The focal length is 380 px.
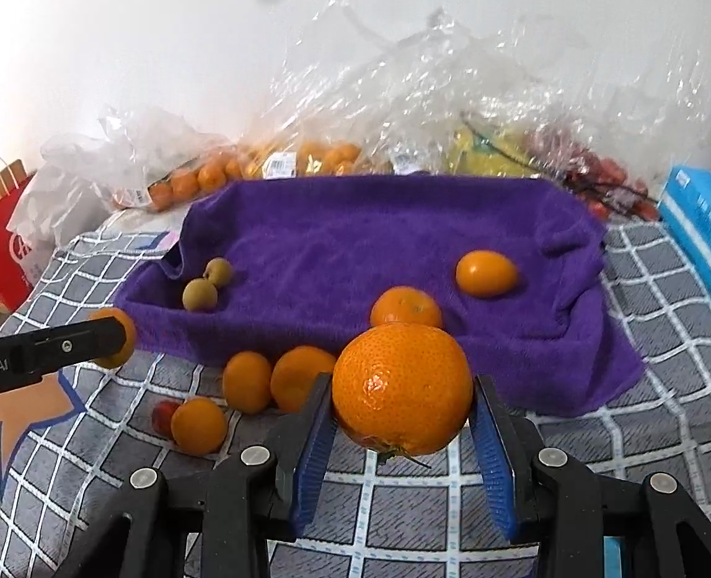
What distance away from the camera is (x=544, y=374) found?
17.7 cm

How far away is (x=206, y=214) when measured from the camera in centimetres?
35.5

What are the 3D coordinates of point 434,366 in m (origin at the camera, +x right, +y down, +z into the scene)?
(0.021, 0.021, 0.099)

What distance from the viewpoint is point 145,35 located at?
446mm

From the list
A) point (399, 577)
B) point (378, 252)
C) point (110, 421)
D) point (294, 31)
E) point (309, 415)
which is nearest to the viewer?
point (309, 415)

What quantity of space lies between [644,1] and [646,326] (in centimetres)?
43.6

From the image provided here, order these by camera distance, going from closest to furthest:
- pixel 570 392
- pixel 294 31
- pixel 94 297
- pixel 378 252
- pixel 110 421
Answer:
1. pixel 570 392
2. pixel 110 421
3. pixel 378 252
4. pixel 94 297
5. pixel 294 31

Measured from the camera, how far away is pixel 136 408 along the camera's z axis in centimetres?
22.5

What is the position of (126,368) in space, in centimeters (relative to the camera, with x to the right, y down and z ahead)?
(-18.3, 6.1, 25.8)

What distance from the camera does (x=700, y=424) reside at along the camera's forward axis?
136 mm

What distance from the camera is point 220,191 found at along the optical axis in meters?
0.396

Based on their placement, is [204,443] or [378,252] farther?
[378,252]

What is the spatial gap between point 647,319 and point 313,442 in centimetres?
25.1

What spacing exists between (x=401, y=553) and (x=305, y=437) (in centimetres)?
10.4

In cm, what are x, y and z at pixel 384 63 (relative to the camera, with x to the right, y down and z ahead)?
(2.7, -26.8, 39.8)

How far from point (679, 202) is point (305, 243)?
34.7 centimetres

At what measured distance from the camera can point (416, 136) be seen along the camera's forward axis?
1.266 ft

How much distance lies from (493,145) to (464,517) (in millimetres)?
344

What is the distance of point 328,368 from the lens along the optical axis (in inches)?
7.78

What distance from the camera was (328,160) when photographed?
424mm

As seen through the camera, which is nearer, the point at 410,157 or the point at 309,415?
the point at 309,415

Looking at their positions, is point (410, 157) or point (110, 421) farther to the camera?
point (410, 157)
